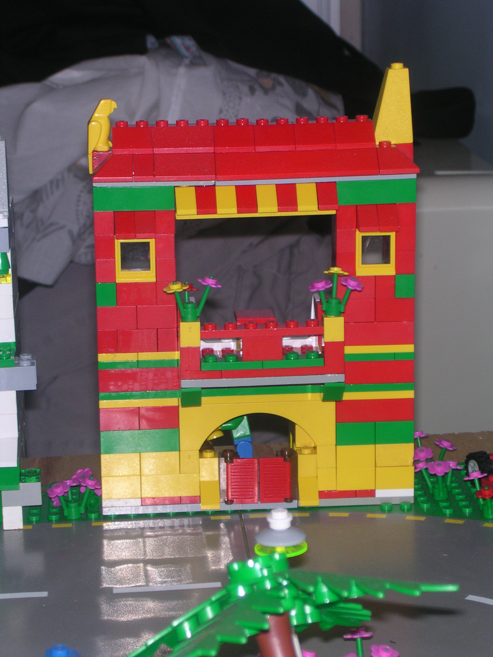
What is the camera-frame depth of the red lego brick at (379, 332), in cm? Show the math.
Opposite edges: (344, 334), (414, 332)
Physical size across the view ≈ 2.9 cm
Size in pixels = √((414 - 344)² + (334 - 332)²) = 70 px
Focal length ≈ 2100 px
Depth = focal length × physical size / size in pixels = 2100 × 2.9 / 70 = 87.0 cm
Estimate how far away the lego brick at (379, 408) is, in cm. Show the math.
Opposite edges: (336, 411), (413, 409)
Physical size across the view ≈ 3.2 cm
Size in pixels = √((413 - 336)² + (411 - 409)²) = 77 px
Depth = focal length × physical size / size in pixels = 2100 × 3.2 / 77 = 87.3 cm
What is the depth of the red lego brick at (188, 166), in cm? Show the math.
Opposite edges: (154, 167), (215, 166)
Physical size across the view ≈ 2.4 cm
Size in pixels = √((215 - 154)² + (167 - 166)²) = 61 px
Depth = focal length × physical size / size in pixels = 2100 × 2.4 / 61 = 82.6 cm
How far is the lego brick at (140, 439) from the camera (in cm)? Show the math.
Opposite edges: (100, 442), (179, 439)
Physical size across the view ≈ 3.2 cm
Size in pixels = √((179 - 100)² + (442 - 439)²) = 79 px
Depth = focal length × physical size / size in pixels = 2100 × 3.2 / 79 = 85.1 cm
